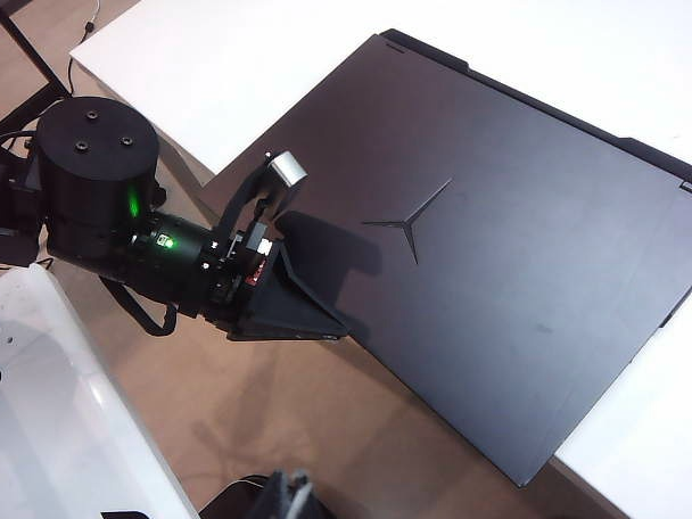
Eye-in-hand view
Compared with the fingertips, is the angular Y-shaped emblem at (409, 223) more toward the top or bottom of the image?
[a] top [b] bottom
a

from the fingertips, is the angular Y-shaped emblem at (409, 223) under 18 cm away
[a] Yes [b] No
b

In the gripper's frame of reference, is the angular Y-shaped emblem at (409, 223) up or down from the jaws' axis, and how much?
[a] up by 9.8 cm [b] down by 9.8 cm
b

